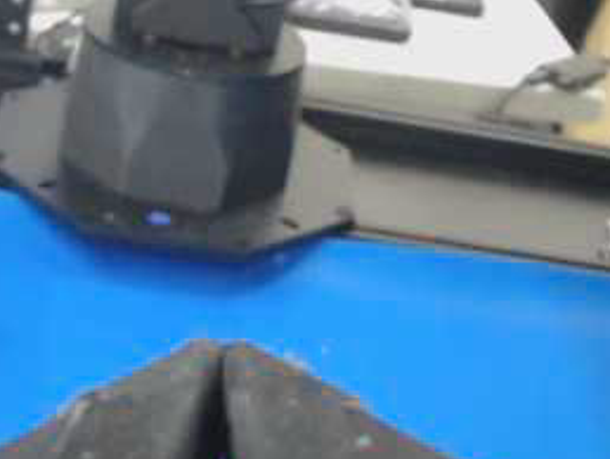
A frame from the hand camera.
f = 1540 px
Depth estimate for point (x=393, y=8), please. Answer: I'd estimate 124cm.
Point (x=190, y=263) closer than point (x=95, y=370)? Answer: No
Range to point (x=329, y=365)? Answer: Maybe 73cm.
